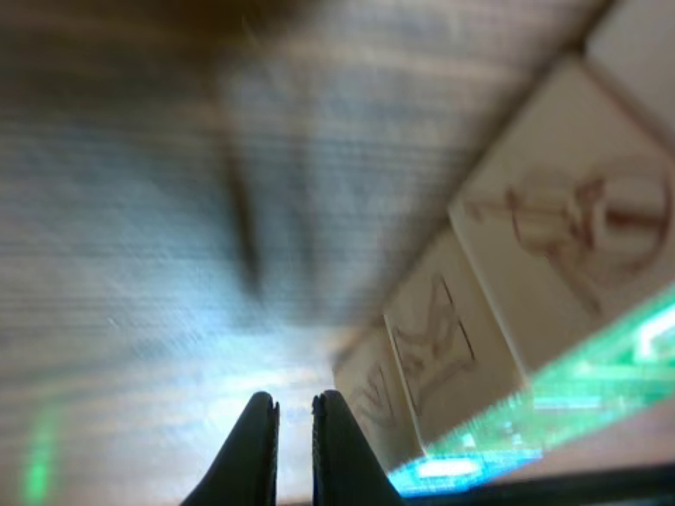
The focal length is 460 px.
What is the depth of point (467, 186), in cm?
7.0
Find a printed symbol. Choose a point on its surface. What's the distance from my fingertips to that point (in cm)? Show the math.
Where the fingertips would meet: at (283, 416), depth ≈ 9.5 cm
Printed symbol: at (591, 222), depth ≈ 4.8 cm
Forward = object depth − fingertip depth = 4.8 − 9.5 = -4.7 cm
Right of the fingertips ≈ 3.3 cm
Down from the fingertips ≈ -3.7 cm
Distance = √(forward² + right² + down²) = √((-4.7)² + 3.3² + (-3.7)²) = 6.8 cm
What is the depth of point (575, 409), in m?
0.067
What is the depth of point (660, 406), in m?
0.192
